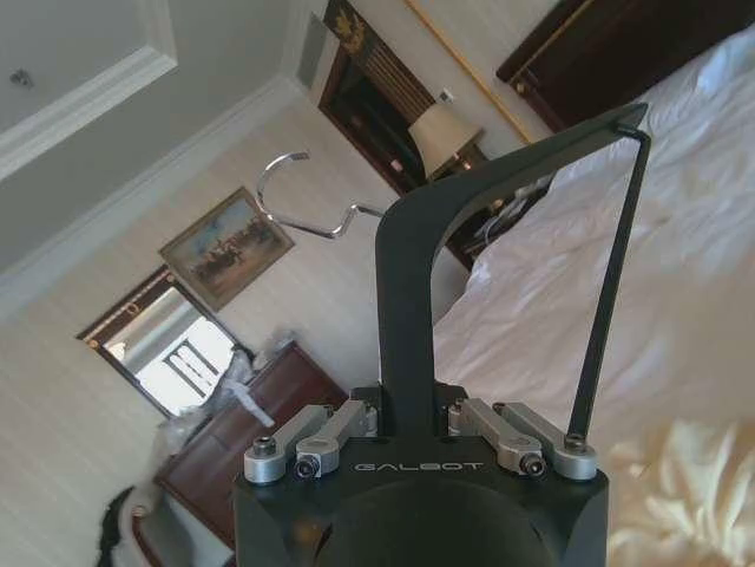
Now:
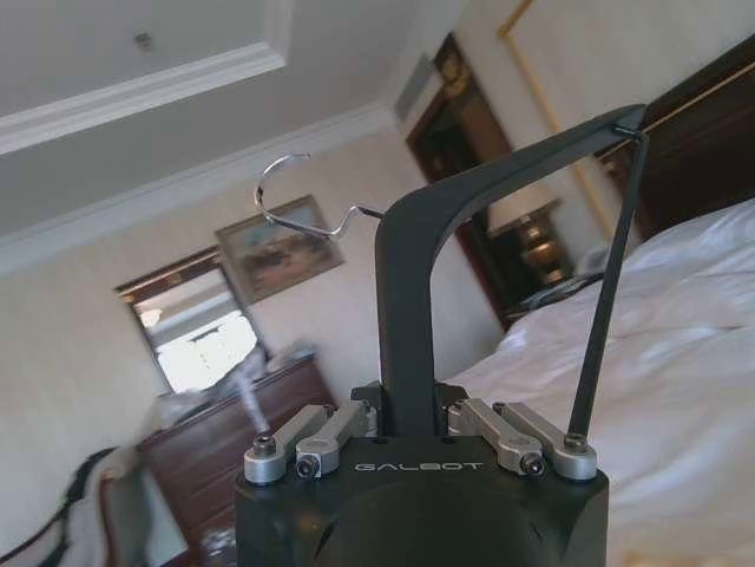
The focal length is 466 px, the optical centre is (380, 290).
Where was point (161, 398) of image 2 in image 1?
[161, 427]
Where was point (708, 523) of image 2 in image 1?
[679, 395]
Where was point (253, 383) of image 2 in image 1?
[245, 385]
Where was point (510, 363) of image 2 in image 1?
[482, 299]
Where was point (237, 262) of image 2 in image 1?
[191, 274]
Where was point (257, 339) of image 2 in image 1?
[234, 341]
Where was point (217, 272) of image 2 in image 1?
[173, 290]
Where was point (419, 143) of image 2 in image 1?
[332, 106]
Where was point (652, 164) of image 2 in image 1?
[559, 76]
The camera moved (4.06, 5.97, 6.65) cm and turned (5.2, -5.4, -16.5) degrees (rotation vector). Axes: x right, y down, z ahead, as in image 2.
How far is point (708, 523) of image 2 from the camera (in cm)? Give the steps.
Same point in image 1: (679, 395)
Lens distortion: small
Without the rotation = (679, 395) rotated by (-5.2, 5.4, 16.5) degrees = (702, 545)
Parallax in y = 545 − 523 = 22 px
Pixels from centre = 545 − 290 = 255 px
Depth = (focal length × move down − pixels from centre × move ahead) / parallax = (466 × 5.97 − 255 × 6.65) / 22 = (2782.02 − 1695.75) / 22 = 1086.27 / 22 = 49.4 cm
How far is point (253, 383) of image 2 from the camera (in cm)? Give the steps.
Same point in image 1: (245, 385)
Lens distortion: small
Without the rotation = (245, 385) rotated by (-5.2, 5.4, 16.5) degrees = (262, 390)
Parallax in x = 262 − 253 = 9 px, too small to triangulate
Depth ≈ 293.4 cm
